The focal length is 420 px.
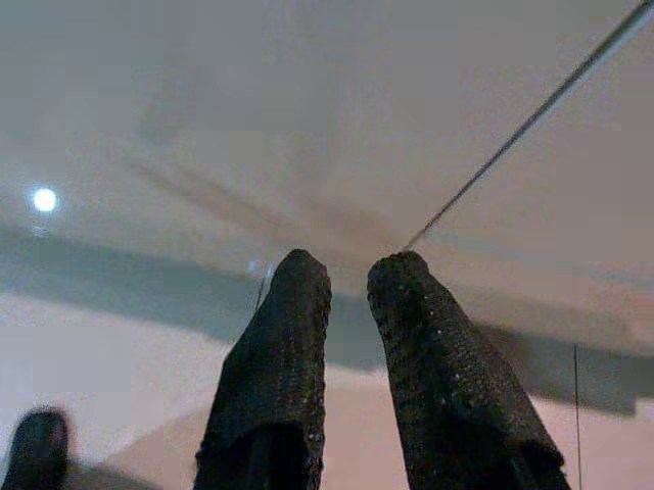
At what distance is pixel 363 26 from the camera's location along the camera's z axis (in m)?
0.17

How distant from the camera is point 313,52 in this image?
0.597 ft

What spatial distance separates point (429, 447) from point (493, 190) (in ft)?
0.75

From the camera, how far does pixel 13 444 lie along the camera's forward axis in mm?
563

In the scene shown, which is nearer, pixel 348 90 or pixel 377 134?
pixel 348 90

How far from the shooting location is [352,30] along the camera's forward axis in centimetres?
16.7

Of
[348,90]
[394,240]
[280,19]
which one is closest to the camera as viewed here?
[280,19]

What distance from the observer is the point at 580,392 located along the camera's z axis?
0.69 m

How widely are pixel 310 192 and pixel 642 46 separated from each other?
0.21 m

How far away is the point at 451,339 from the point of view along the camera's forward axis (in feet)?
0.22

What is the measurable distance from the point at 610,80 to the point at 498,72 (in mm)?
45

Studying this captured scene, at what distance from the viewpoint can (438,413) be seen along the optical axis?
6.2 cm

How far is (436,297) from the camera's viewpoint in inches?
2.97

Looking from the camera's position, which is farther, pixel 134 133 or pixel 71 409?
pixel 71 409

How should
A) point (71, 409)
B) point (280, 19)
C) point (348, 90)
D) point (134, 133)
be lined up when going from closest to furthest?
point (280, 19)
point (348, 90)
point (134, 133)
point (71, 409)

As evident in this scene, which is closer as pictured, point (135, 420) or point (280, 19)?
point (280, 19)

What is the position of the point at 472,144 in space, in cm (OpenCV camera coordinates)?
(8.0, -5.3, 22.3)

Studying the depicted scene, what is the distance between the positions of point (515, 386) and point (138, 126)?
0.28m

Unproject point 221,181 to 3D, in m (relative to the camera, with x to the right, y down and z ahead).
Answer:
(-0.085, -0.048, 0.326)

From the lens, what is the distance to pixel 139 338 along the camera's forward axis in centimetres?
63.2

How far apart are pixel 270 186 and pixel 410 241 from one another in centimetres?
13.4

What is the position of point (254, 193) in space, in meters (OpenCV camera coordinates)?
(-0.059, -0.039, 0.334)

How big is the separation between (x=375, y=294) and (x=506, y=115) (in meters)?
0.15
